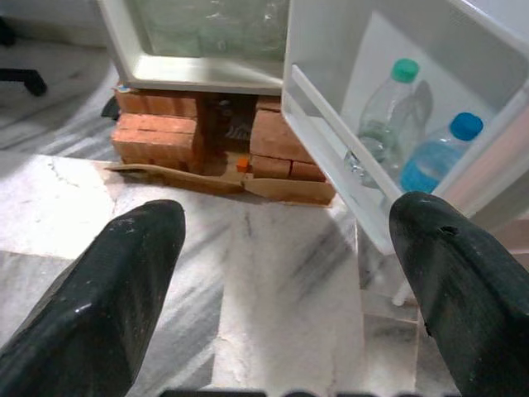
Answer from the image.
The green cap at x=405, y=72 or the blue cap at x=465, y=127, which one's closer? Answer: the blue cap
What does the green cap at x=405, y=72 measure across in cm? No need to be exact. Answer: ~3 centimetres
